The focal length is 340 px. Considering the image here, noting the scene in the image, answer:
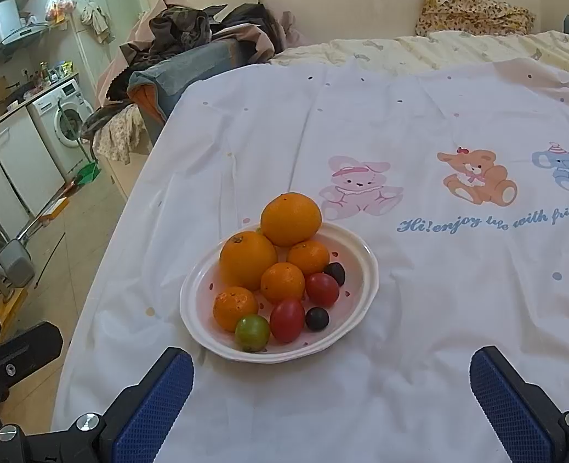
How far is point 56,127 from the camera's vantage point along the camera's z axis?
216.0 cm

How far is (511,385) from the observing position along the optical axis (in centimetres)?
6.9

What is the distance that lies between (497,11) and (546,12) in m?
0.31

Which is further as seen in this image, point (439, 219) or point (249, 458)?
point (439, 219)

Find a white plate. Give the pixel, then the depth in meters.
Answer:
(360, 295), 0.297 meters

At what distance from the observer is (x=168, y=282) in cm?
36.8

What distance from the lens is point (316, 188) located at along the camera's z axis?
1.514ft

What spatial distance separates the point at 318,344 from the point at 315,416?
5.8 centimetres

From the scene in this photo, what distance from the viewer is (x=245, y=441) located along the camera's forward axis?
21.9 centimetres

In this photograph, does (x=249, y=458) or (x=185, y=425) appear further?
(x=185, y=425)

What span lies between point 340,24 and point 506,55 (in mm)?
861

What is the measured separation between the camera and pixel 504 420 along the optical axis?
0.07 m

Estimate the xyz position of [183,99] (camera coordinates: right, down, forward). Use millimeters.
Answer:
(-204, -261, 615)

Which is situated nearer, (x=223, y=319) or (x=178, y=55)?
(x=223, y=319)

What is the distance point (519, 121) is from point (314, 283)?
502 millimetres

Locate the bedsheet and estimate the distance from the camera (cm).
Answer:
[481, 306], 25.6 cm

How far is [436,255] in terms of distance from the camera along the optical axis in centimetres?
31.6

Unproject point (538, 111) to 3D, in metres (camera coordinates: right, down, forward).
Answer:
(0.494, -0.254, 0.505)

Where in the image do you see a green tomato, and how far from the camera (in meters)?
[252, 332], 0.277 meters

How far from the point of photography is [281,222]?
34.7 centimetres
